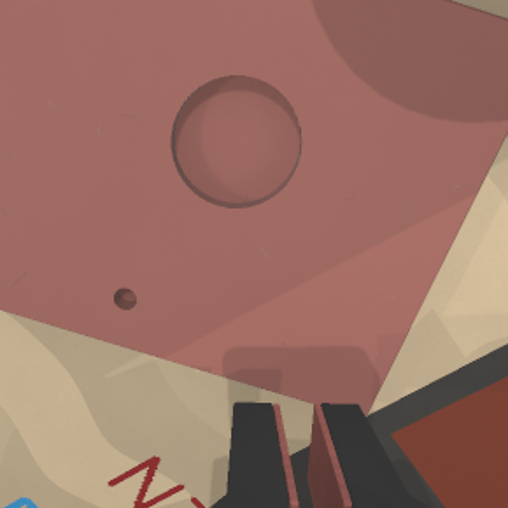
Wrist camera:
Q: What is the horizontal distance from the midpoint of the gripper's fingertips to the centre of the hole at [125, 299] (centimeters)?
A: 4.8
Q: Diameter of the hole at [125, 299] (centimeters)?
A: 0.6
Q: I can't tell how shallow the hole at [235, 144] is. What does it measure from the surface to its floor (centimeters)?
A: 0.5
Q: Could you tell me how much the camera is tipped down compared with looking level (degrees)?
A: 70
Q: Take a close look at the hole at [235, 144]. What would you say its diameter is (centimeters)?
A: 3.0
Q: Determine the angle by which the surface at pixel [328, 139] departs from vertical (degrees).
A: 90
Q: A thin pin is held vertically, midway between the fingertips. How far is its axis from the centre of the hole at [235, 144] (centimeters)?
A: 6.2
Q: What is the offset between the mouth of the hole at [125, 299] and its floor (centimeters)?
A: 0.5
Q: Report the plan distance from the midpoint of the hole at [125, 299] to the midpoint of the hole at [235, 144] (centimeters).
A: 4.9
